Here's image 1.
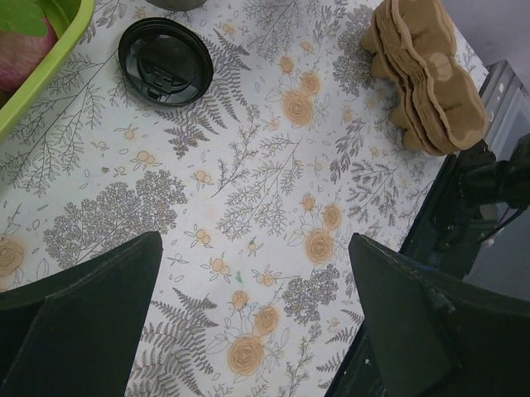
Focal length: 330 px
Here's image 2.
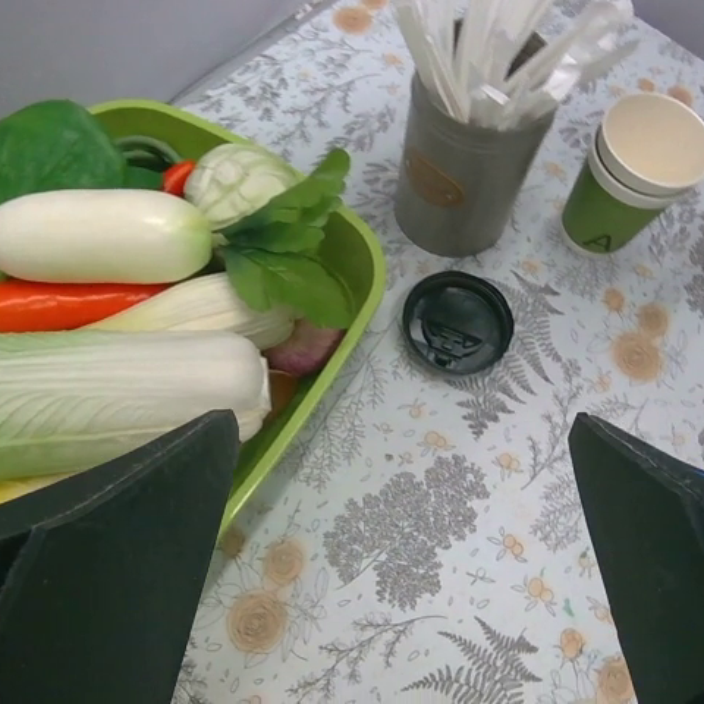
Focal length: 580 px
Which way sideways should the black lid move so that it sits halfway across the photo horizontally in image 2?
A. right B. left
B
